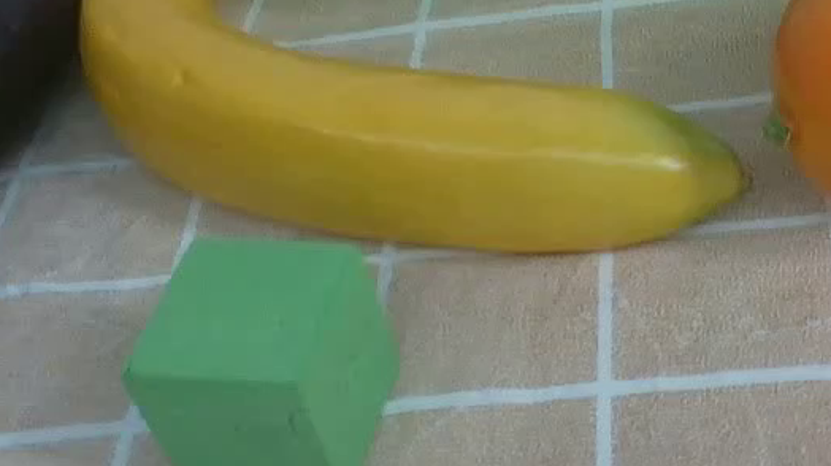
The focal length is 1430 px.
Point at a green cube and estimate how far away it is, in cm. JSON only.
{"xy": [262, 371], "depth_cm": 25.0}
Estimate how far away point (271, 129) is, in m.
0.31
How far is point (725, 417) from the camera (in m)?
0.27
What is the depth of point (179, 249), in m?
0.33
